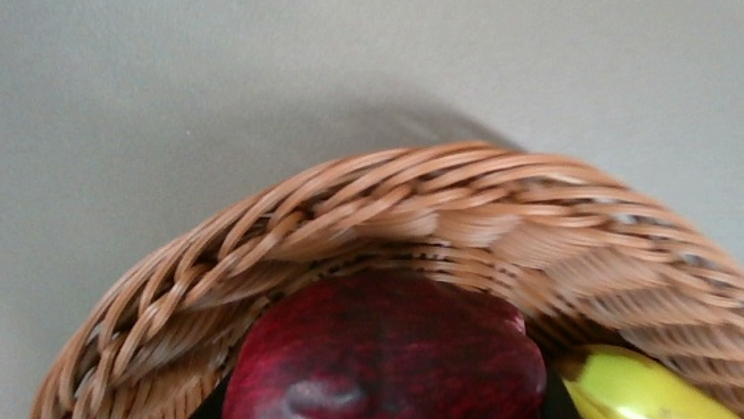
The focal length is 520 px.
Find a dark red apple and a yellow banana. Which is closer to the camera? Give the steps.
Dark red apple: at (387, 390), depth ≈ 11.0 cm
Yellow banana: at (622, 390), depth ≈ 17.7 cm
Comparison: 11.0 < 17.7
Answer: dark red apple
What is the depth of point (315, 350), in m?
0.114
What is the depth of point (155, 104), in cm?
17.8
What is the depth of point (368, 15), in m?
0.182
